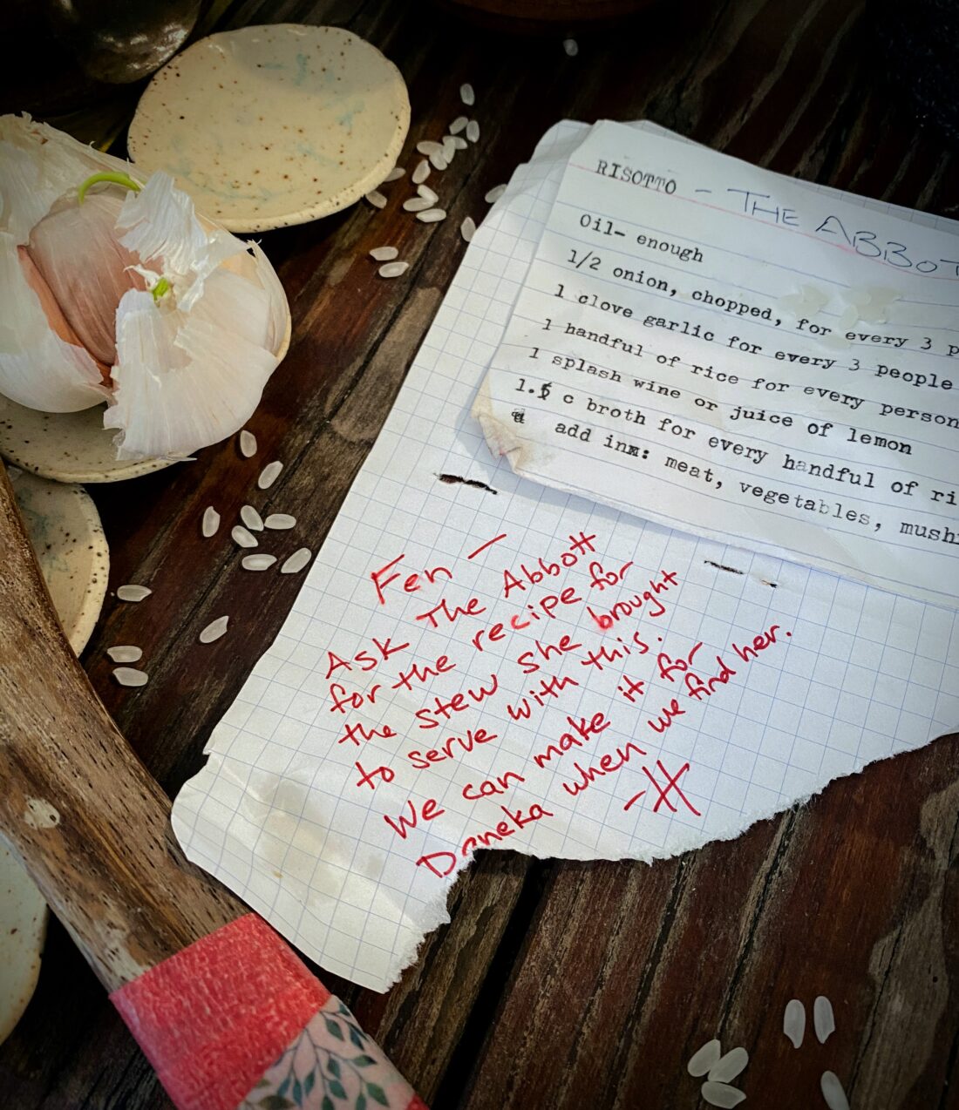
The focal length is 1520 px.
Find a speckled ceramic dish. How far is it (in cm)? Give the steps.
Position in the image: (272, 124)
Edge pixels: (128, 137), (408, 110)
Span in pixels = √((408 − 128)² + (137 − 110)²) = 281 px
True span ≈ 6.2 cm
Distance from the camera = focal length × true span ÷ span in pixels = 1520 × 6.2 ÷ 281 = 33.5 cm
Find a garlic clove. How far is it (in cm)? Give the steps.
Position in the image: (183, 375)
Edge pixels: (119, 457), (252, 288)
Span in pixels = √((252 − 119)² + (457 − 288)²) = 215 px
True span ≈ 4.1 cm
Distance from the camera = focal length × true span ÷ span in pixels = 1520 × 4.1 ÷ 215 = 29.0 cm
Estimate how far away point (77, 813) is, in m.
0.260
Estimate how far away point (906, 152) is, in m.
0.352
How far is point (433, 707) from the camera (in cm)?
28.9
